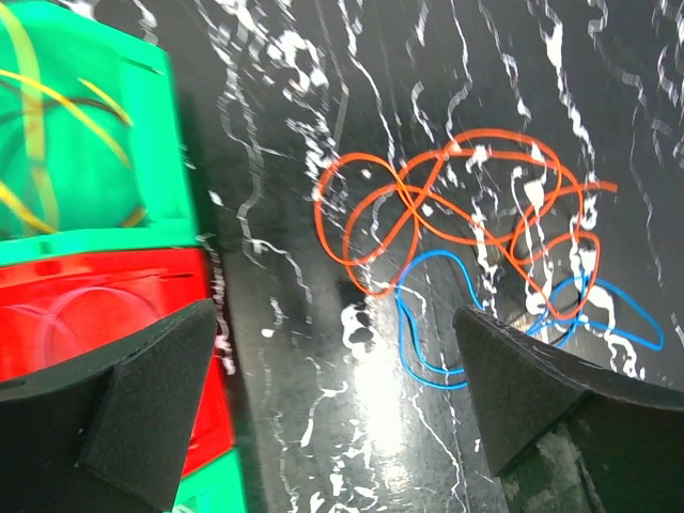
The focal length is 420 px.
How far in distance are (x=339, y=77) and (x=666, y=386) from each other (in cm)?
32.2

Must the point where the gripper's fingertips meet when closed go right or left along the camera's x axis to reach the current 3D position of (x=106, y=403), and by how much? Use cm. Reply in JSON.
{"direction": "left", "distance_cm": 4.4}

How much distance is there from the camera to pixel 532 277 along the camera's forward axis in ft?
0.96

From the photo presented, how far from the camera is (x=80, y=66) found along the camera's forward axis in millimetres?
233

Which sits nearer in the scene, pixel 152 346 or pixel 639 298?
pixel 152 346

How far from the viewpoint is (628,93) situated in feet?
1.00

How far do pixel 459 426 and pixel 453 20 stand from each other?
28.6 centimetres

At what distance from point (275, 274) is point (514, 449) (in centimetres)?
20.2

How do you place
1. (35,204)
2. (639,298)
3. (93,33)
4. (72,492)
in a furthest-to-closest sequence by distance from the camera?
(639,298)
(35,204)
(93,33)
(72,492)

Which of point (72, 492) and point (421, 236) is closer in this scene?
point (72, 492)

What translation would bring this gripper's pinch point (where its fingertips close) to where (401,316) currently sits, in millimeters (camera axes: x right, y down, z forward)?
(41, 19, 134)

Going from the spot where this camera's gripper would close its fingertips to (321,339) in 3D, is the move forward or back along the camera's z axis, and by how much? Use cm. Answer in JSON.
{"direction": "forward", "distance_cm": 13.0}

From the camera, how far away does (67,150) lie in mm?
265

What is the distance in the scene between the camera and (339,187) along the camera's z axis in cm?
28.3

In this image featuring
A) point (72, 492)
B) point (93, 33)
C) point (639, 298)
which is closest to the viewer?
point (72, 492)

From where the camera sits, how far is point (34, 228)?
0.712 feet

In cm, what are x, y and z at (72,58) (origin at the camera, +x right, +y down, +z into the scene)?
(-14.9, -11.1, 22.6)

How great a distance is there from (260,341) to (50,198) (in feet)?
0.53

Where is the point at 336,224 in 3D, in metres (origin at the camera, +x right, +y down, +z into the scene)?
(-0.005, -0.024, 0.282)

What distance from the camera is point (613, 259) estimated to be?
299mm

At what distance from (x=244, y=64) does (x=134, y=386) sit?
250mm

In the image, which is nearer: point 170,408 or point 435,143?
point 170,408

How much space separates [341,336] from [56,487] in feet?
0.71

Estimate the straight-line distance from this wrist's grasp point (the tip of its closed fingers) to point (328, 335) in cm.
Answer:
13.4

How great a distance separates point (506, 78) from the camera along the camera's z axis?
296 mm

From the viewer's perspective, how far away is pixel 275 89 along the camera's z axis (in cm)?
28.2

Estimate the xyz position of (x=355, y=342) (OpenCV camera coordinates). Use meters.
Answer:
(0.008, 0.055, 0.281)
